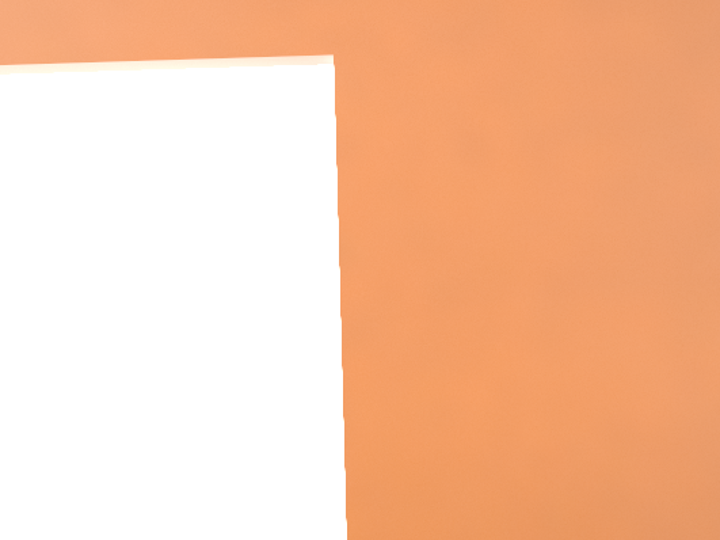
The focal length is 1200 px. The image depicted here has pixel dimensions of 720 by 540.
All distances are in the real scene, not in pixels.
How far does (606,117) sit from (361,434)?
1101 mm

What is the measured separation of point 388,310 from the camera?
3282 millimetres

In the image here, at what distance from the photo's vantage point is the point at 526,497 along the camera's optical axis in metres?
3.24

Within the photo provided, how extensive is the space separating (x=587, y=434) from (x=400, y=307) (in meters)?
0.61

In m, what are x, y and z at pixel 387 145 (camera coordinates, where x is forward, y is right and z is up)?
(3.33, 0.07, 0.34)

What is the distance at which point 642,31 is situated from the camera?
3.37 metres

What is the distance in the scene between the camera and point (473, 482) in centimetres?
324

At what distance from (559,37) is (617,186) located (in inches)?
17.5

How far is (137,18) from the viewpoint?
3351 millimetres

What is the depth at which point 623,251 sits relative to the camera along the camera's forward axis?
331cm

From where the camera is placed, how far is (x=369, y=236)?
3302 mm

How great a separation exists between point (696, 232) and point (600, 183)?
0.29 metres

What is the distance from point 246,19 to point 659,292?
1362 millimetres

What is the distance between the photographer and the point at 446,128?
333 centimetres

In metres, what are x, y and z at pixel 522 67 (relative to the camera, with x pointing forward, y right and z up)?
(3.35, 0.45, 0.56)

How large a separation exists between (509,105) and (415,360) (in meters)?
0.75

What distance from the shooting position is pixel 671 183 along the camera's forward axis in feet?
10.9

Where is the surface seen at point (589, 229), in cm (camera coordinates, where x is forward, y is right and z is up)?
(331, 62, 11)
